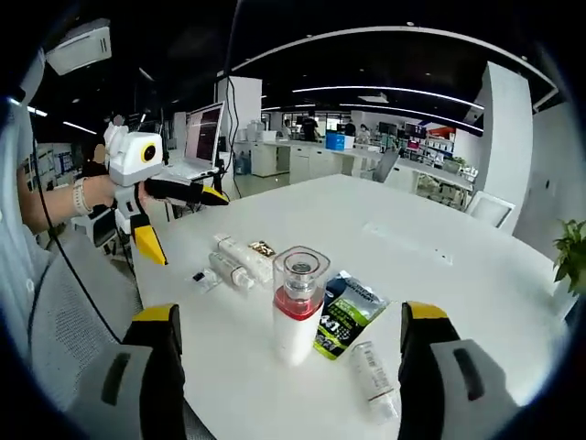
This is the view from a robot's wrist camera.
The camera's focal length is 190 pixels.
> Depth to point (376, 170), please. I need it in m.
2.052
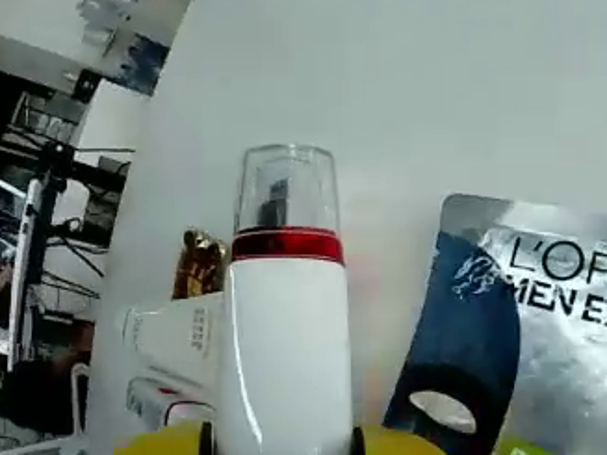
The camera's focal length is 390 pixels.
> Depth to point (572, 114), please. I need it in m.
0.097
